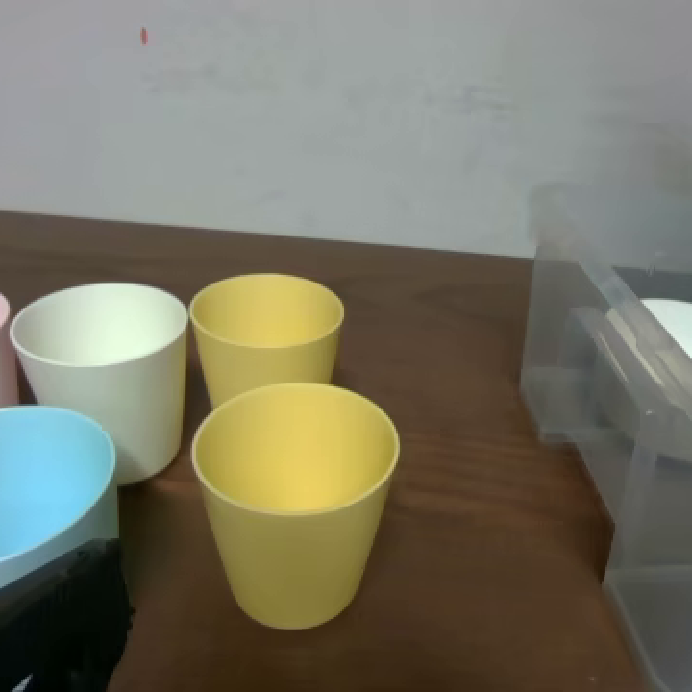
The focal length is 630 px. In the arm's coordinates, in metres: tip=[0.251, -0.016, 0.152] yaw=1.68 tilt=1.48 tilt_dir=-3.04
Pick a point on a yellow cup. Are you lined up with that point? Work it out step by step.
Yellow cup: at (296, 444)
Where the gripper would land if lowered straight down: below the image
Offset right in the image ≈ -0.037 m
Offset up in the image ≈ 0.146 m
Image right, in the arm's axes = (cos(yaw), sin(yaw)) = (cos(1.68), sin(1.68)) = (-0.109, 0.994)
Image up, in the arm's axes = (-sin(yaw), cos(yaw)) = (-0.994, -0.109)
Move = offset right × image right + offset up × image up = -0.037 × (-0.109, 0.994) + 0.146 × (-0.994, -0.109) = (-0.141, -0.053) m
Goal = tip + move = (0.251, -0.016) + (-0.141, -0.053) = (0.110, -0.069) m
Distance to move = √((-0.141)² + (-0.053)²) = 0.151 m
Lined up (within 0.02 m)? 0.151 ≥ 0.02, so no
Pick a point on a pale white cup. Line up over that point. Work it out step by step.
Pale white cup: at (98, 335)
Where the gripper would land if lowered straight down: below the image
Offset right in the image ≈ -0.152 m
Offset up in the image ≈ 0.216 m
Image right, in the arm's axes = (cos(yaw), sin(yaw)) = (cos(1.68), sin(1.68)) = (-0.109, 0.994)
Image up, in the arm's axes = (-sin(yaw), cos(yaw)) = (-0.994, -0.109)
Move = offset right × image right + offset up × image up = -0.152 × (-0.109, 0.994) + 0.216 × (-0.994, -0.109) = (-0.198, -0.175) m
Goal = tip + move = (0.251, -0.016) + (-0.198, -0.175) = (0.053, -0.191) m
Distance to move = √((-0.198)² + (-0.175)²) = 0.264 m
Already lined up (within 0.02 m)? 0.264 ≥ 0.02, so no
